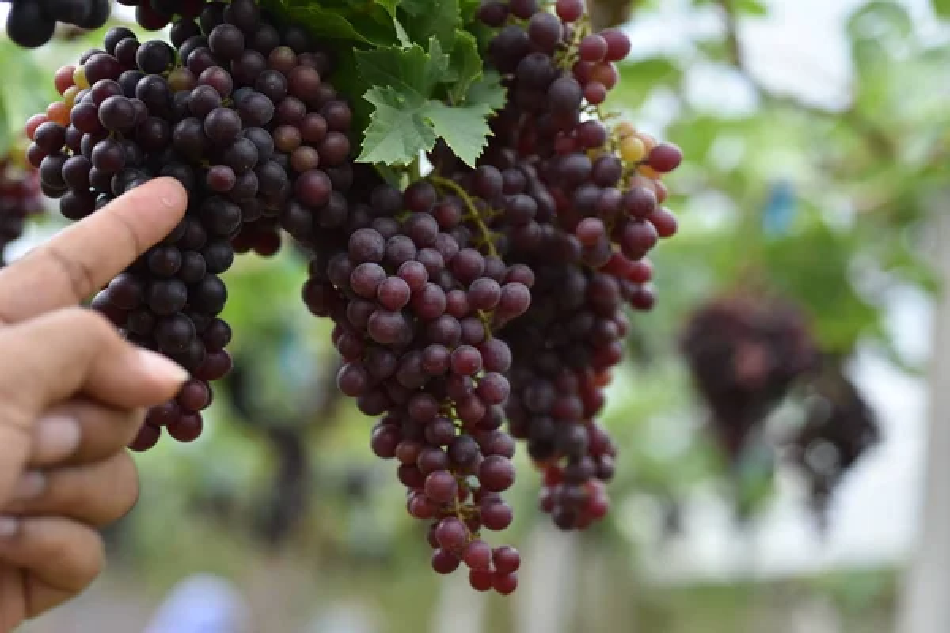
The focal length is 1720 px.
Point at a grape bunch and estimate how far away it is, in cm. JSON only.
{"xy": [428, 356], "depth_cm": 66.6}
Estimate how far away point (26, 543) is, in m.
0.593
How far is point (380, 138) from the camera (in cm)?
67.8
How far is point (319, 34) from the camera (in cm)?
70.7
